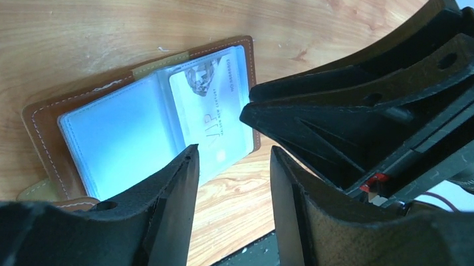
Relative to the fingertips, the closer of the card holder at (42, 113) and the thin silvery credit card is the thin silvery credit card.
